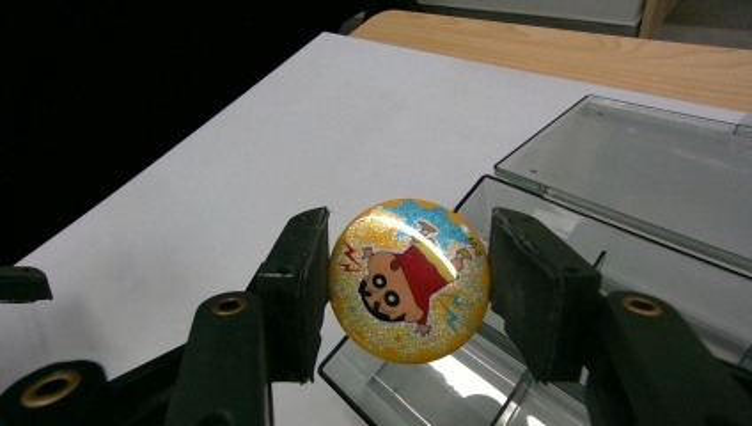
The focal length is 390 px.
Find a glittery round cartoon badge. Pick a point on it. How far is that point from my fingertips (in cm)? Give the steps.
Where the fingertips would meet: pixel (405, 235), depth ≈ 11.2 cm
Glittery round cartoon badge: pixel (408, 261), depth ≈ 8.9 cm
Ahead = object depth - fingertip depth = 8.9 - 11.2 = -2.3 cm
Right of the fingertips ≈ -0.1 cm
Down from the fingertips ≈ 0.5 cm
Total distance = sqrt(ahead^2 + right^2 + down^2) = sqrt((-2.3)^2 + (-0.1)^2 + 0.5^2) = 2.4 cm
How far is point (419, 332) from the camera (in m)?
0.086
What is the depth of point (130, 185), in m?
0.374
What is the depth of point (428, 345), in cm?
8.6
